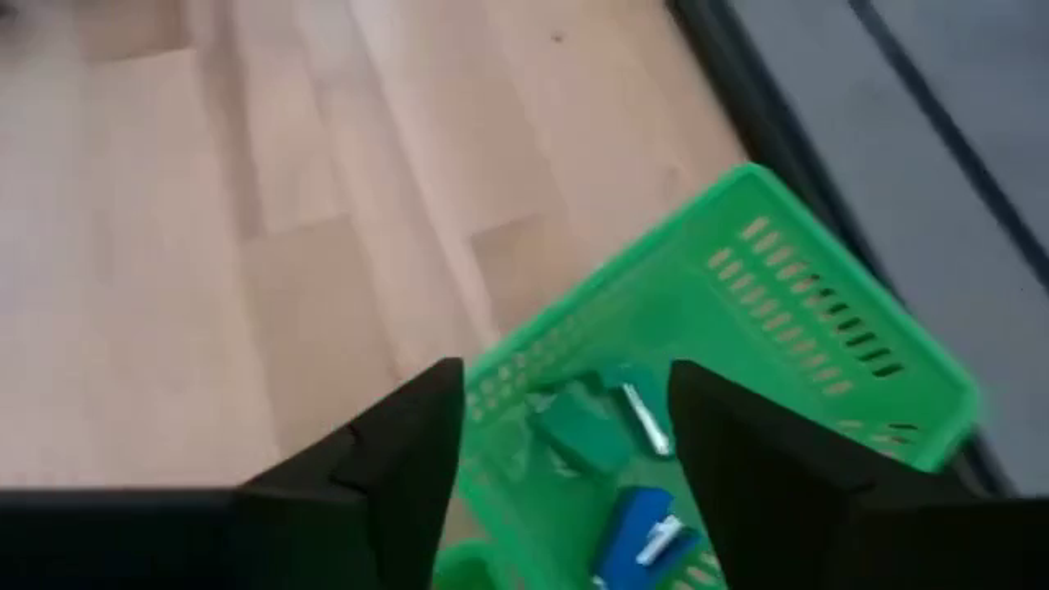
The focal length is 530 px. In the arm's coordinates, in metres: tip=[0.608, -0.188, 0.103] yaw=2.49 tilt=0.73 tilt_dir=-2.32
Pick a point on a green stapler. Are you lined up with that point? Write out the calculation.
Green stapler: pixel (584, 430)
Spot straight below the gripper: (527, 438)
Error right in the image ≈ 0.020 m
Error up in the image ≈ 0.003 m
Image right, in the arm's axes = (cos(yaw), sin(yaw)) = (cos(2.49), sin(2.49)) = (-0.795, 0.606)
Image up, in the arm's axes = (-sin(yaw), cos(yaw)) = (-0.606, -0.795)
Move = error right · image right + error up · image up = 0.020 · (-0.795, 0.606) + 0.003 · (-0.606, -0.795) = (-0.018, 0.010) m
Target = tip + move = (0.608, -0.188) + (-0.018, 0.010) = (0.590, -0.178) m
Length of the move = √((-0.018)² + 0.010²) = 0.021 m
Lined up (within 0.02 m)? 0.021 ≥ 0.02, so no
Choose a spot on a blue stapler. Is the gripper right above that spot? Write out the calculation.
Blue stapler: pixel (636, 533)
Spot straight below the gripper: (527, 438)
Error right in the image ≈ 0.038 m
Error up in the image ≈ -0.034 m
Image right, in the arm's axes = (cos(yaw), sin(yaw)) = (cos(2.49), sin(2.49)) = (-0.795, 0.606)
Image up, in the arm's axes = (-sin(yaw), cos(yaw)) = (-0.606, -0.795)
Move = error right · image right + error up · image up = 0.038 · (-0.795, 0.606) + (-0.034) · (-0.606, -0.795) = (-0.010, 0.050) m
Target = tip + move = (0.608, -0.188) + (-0.010, 0.050) = (0.598, -0.138) m
Length of the move = √((-0.010)² + 0.050²) = 0.051 m
Lined up (within 0.02 m)? 0.051 ≥ 0.02, so no
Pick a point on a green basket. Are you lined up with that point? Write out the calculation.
Green basket: pixel (787, 246)
Spot straight below the gripper: (527, 438)
Error right in the image ≈ 0.092 m
Error up in the image ≈ 0.067 m
Image right, in the arm's axes = (cos(yaw), sin(yaw)) = (cos(2.49), sin(2.49)) = (-0.795, 0.606)
Image up, in the arm's axes = (-sin(yaw), cos(yaw)) = (-0.606, -0.795)
Move = error right · image right + error up · image up = 0.092 · (-0.795, 0.606) + 0.067 · (-0.606, -0.795) = (-0.114, 0.002) m
Target = tip + move = (0.608, -0.188) + (-0.114, 0.002) = (0.494, -0.186) m
Length of the move = √((-0.114)² + 0.002²) = 0.114 m
Lined up (within 0.02 m)? 0.114 ≥ 0.02, so no
